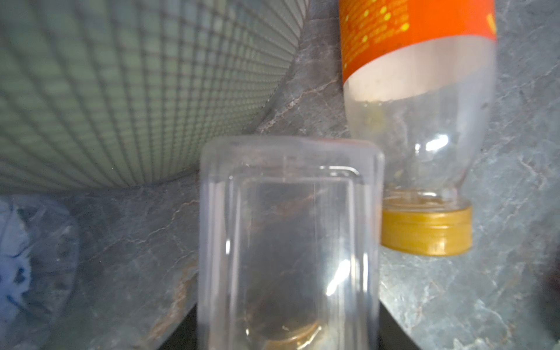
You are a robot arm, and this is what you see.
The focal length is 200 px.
Camera distance of the surface at (416, 279)?
=> about 11.6 cm
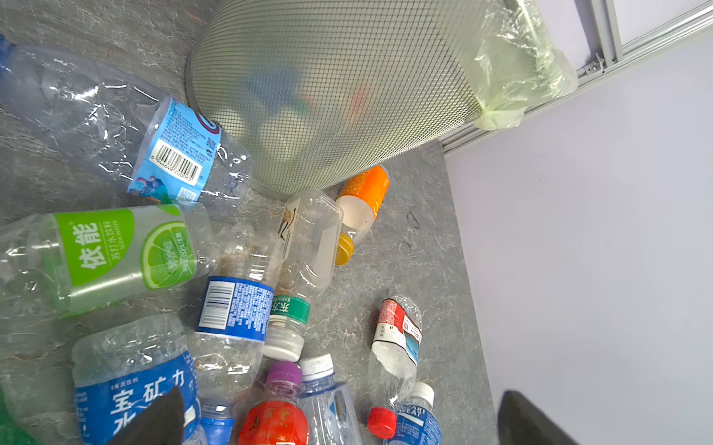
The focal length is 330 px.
Camera distance of the surface at (297, 179)?
=> about 35.7 cm
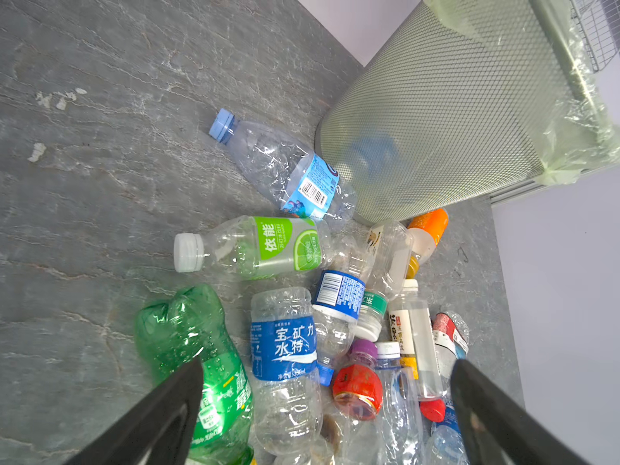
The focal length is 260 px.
Camera distance of the surface at (190, 239)?
=> about 23.2 cm
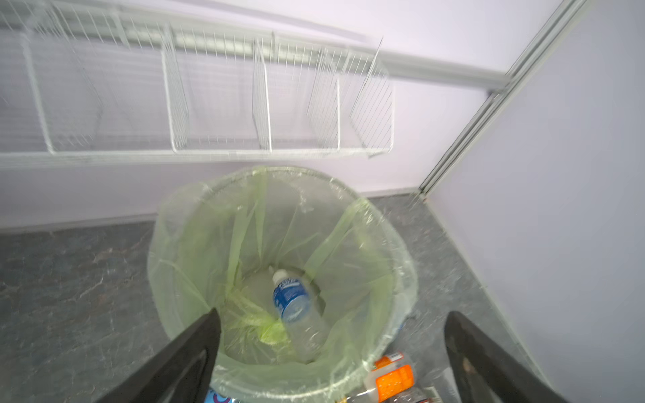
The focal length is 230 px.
Camera distance of the surface at (131, 68)?
=> about 33.4 cm
